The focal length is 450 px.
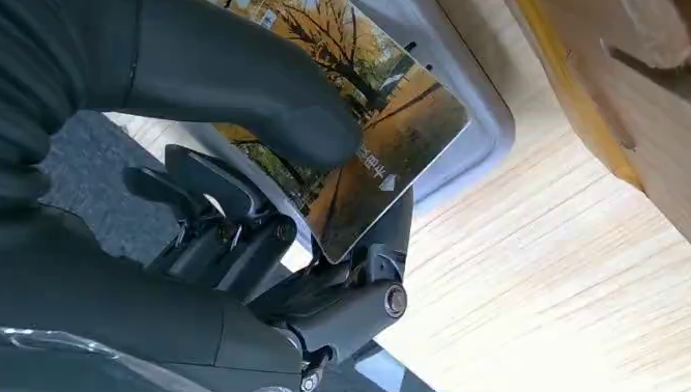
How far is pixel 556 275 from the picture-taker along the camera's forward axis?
0.672 ft

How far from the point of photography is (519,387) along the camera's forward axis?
0.24 m

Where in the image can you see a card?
(368,114)

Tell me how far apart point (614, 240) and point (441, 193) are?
85 mm

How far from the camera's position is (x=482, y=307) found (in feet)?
0.71

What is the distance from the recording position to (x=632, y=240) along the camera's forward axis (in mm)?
193

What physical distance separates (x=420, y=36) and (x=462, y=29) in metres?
0.02

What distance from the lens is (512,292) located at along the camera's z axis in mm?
212

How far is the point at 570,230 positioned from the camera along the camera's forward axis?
193 millimetres

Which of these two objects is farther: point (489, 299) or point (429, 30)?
point (489, 299)

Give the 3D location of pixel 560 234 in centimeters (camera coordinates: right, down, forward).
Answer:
(9.5, 1.7, 19.4)

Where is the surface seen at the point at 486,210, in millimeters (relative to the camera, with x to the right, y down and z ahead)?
(60, 6, 190)

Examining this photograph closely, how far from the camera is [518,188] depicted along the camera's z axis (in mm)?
184

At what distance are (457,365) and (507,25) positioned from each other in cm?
17.2

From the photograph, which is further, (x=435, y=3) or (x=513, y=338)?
(x=513, y=338)

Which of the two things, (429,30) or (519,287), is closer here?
(429,30)

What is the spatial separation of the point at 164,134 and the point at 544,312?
0.19 metres

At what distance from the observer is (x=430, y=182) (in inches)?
6.90
